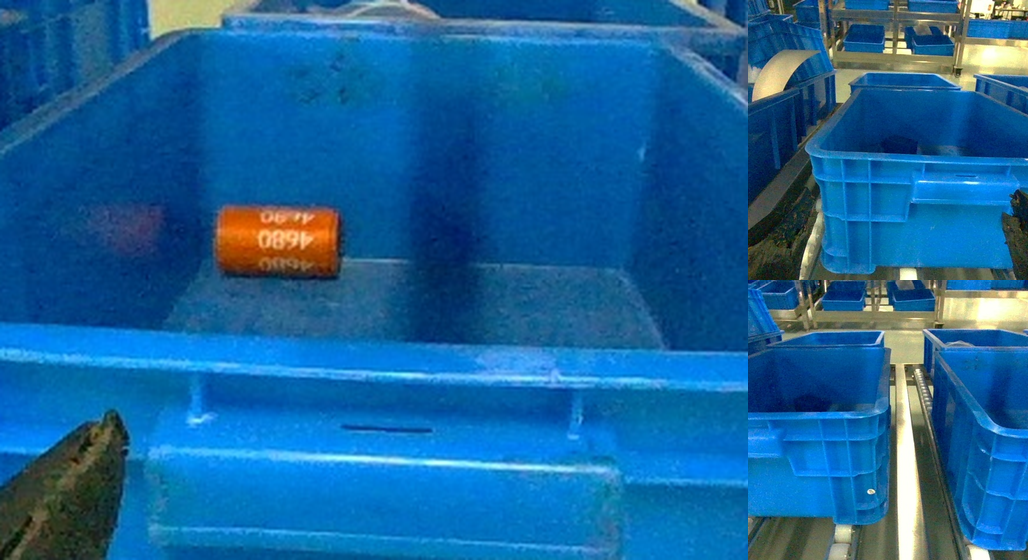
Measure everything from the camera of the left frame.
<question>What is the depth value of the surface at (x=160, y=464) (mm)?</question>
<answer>207 mm.</answer>
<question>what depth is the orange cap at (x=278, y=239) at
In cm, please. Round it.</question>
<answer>60 cm.</answer>
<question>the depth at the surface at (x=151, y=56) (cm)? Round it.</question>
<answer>52 cm.</answer>
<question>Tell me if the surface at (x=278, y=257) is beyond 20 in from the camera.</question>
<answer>Yep.</answer>
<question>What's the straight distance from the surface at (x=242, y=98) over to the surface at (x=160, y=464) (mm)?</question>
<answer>427 mm.</answer>
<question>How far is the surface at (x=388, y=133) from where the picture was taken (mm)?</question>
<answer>609 mm.</answer>
